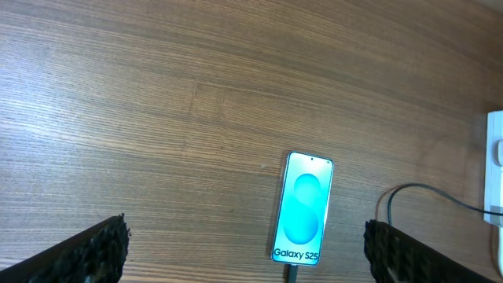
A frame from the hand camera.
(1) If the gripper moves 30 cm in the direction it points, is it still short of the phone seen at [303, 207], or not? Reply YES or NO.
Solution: NO
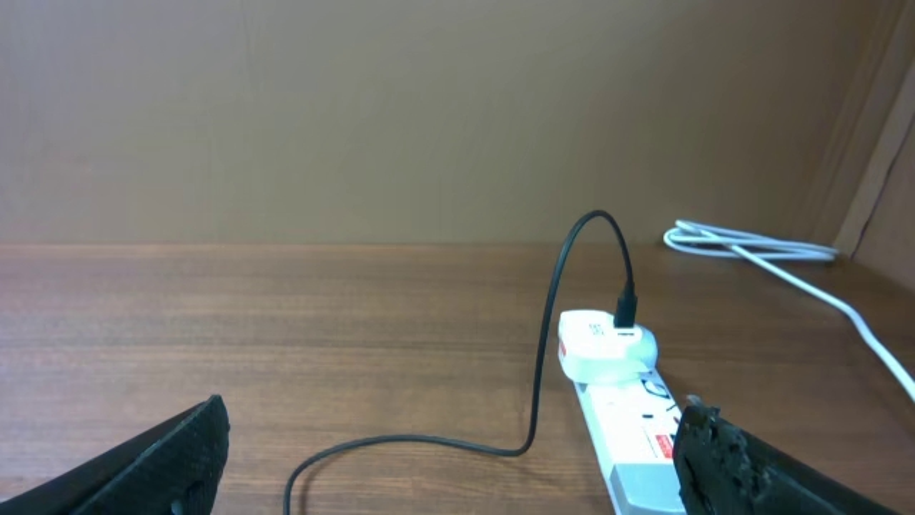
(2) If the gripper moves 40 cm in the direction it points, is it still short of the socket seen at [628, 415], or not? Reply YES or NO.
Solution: NO
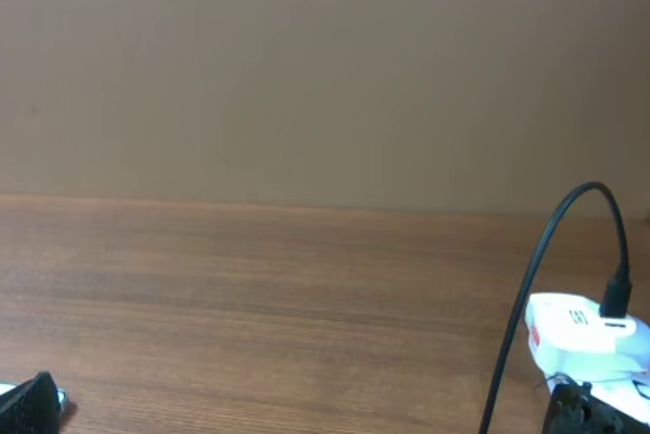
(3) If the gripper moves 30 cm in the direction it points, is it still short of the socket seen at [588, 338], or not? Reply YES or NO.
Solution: NO
